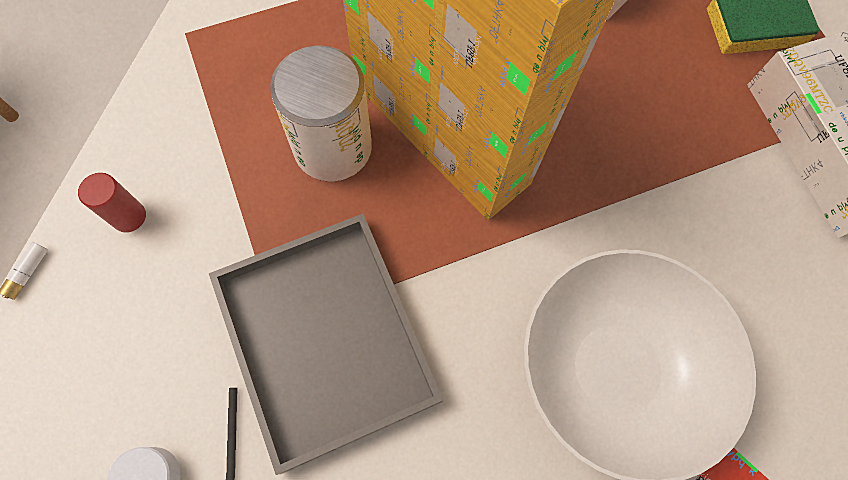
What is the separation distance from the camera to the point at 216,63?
61.4cm

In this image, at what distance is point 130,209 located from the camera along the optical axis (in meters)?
0.53

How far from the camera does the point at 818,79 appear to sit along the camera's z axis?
55.9 cm

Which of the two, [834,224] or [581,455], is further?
[834,224]

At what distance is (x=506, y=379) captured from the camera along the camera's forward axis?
0.52m

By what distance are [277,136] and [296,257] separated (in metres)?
0.12

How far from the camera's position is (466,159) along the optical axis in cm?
51.0

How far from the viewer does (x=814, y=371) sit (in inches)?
20.90

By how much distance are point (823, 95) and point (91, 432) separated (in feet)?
2.27

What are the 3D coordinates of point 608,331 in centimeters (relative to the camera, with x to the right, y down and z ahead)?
(16.0, 7.9, 53.4)

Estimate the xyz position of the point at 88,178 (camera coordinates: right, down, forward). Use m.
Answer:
(-0.275, -0.050, 0.506)

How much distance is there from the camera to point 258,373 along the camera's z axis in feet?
1.68

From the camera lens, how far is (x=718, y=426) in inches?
18.80

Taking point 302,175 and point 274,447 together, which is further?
point 302,175

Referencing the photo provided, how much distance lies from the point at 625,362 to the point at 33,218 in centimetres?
126.4

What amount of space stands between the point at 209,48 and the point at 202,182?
14.6 centimetres

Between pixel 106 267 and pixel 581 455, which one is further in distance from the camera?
pixel 106 267
